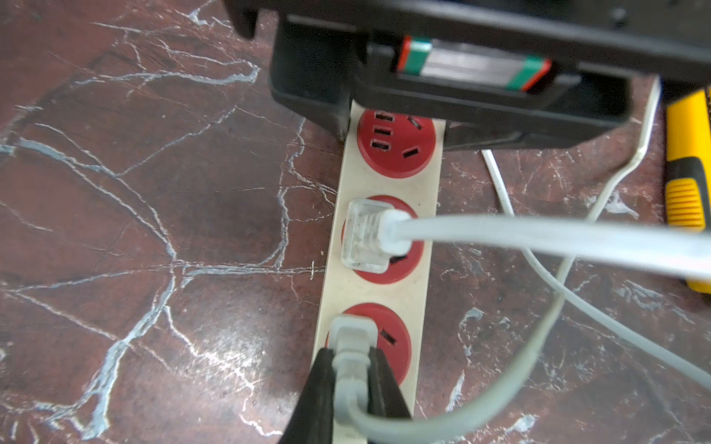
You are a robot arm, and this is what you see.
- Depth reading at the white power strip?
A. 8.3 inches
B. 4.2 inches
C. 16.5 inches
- B. 4.2 inches
